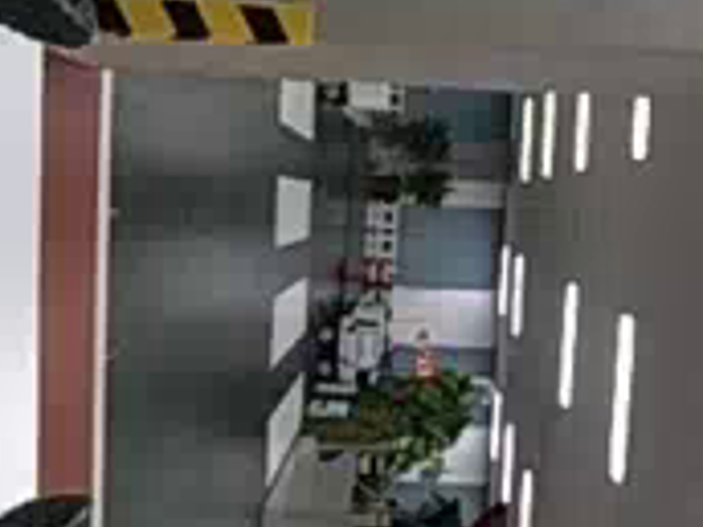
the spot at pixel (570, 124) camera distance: 9.47 m
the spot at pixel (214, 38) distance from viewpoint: 2.20 m
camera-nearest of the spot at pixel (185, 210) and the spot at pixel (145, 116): the spot at pixel (145, 116)
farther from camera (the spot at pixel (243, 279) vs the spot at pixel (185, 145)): the spot at pixel (243, 279)
